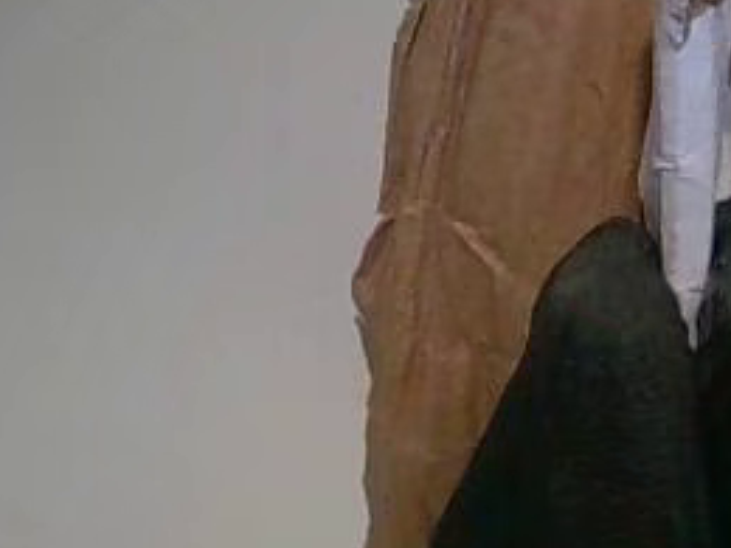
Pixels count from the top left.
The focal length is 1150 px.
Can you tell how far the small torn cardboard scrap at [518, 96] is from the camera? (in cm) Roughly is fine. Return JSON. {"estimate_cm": 11}
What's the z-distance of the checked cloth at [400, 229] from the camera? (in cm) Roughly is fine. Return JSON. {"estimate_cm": null}
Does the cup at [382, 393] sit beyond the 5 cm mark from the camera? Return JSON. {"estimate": null}
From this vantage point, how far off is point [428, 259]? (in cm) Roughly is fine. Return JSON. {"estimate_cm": 11}
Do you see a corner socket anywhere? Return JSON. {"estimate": false}
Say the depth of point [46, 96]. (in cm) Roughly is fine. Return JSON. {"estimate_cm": 46}
